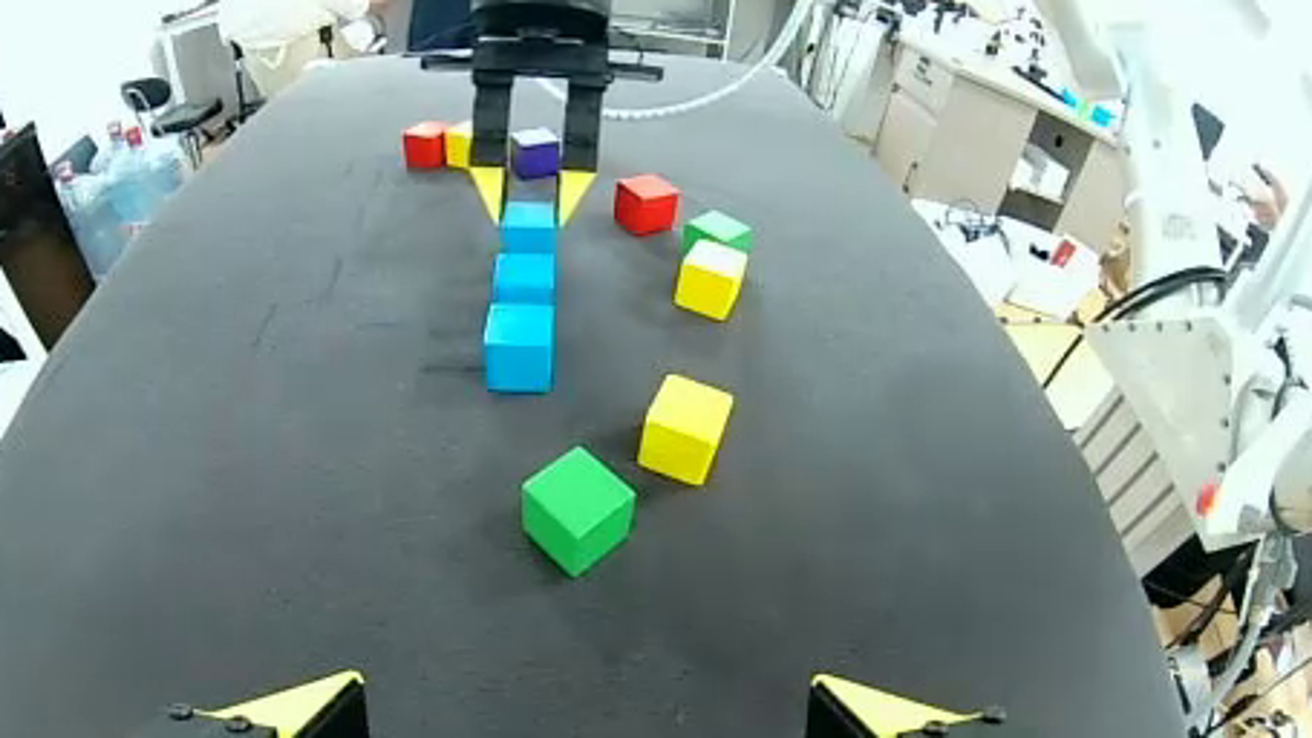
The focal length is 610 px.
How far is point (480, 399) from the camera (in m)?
0.285
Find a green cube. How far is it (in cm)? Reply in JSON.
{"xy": [578, 505], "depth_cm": 21.7}
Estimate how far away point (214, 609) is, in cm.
20.8
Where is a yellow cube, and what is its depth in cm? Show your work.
Pixel: (687, 419)
Endpoints: (668, 474), (698, 384)
Span in pixels = sqrt((698 - 668)**2 + (474 - 384)**2) = 95 px
Physical span ~ 4.0 cm
Distance = focal length * physical span / span in pixels = 610 * 4.0 / 95 = 25.7 cm
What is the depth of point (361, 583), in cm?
22.2
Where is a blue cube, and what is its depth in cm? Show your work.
Pixel: (520, 332)
Endpoints: (519, 304), (519, 390)
Span in pixels = 390 - 304 = 86 px
Physical span ~ 4.1 cm
Distance = focal length * physical span / span in pixels = 610 * 4.1 / 86 = 29.1 cm
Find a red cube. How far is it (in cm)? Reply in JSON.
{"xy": [644, 197], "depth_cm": 36.3}
